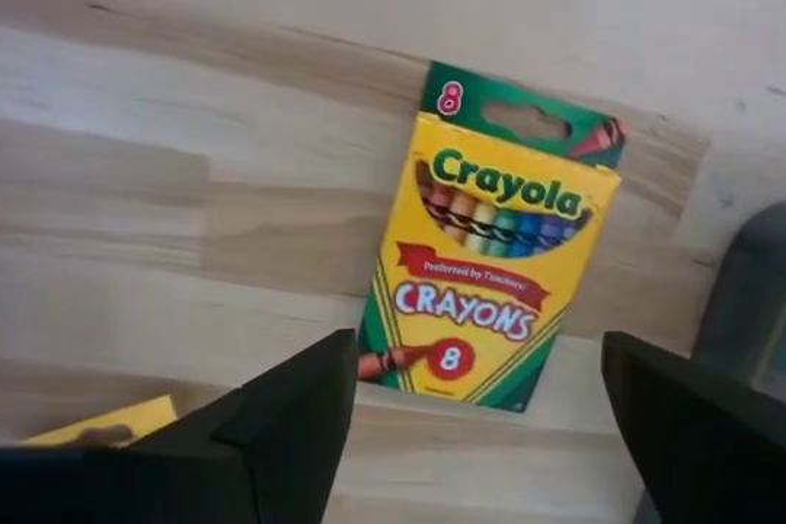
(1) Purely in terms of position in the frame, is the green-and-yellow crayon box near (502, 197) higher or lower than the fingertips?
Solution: higher
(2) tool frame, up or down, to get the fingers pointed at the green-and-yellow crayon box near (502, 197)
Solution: up
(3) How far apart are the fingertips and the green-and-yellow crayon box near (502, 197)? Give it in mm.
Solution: roughly 72 mm
